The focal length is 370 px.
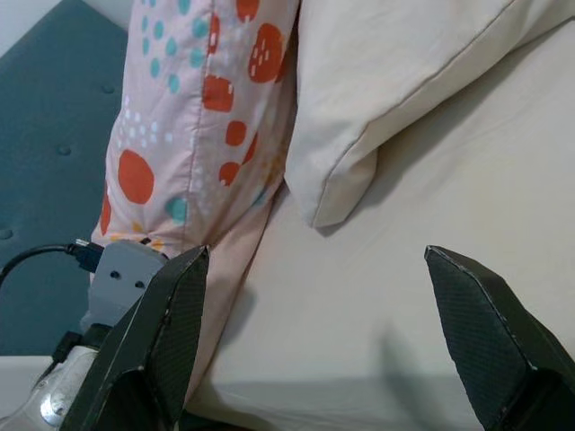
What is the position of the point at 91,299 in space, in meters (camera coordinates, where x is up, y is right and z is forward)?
(-0.061, -0.135, 0.249)

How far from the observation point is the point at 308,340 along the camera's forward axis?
268 millimetres

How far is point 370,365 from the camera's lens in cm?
21.8

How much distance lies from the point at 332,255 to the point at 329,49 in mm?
147

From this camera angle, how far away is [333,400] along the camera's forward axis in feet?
0.79

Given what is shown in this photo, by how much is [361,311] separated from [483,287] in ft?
0.54

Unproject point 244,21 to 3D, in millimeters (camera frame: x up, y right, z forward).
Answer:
(135, -31, 259)

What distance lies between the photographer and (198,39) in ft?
0.88

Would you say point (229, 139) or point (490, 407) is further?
point (229, 139)

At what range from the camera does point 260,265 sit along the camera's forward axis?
0.36m

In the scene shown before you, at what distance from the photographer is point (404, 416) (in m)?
0.20

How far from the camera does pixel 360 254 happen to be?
25.9cm

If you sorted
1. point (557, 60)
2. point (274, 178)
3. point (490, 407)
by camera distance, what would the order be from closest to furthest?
point (490, 407), point (557, 60), point (274, 178)

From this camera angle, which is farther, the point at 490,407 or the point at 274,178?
the point at 274,178

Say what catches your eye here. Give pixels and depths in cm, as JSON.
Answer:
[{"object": "pillow", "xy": [206, 135], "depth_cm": 28.3}]

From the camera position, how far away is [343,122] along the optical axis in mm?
225

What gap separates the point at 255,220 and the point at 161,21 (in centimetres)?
18.0

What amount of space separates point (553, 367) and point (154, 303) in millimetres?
77
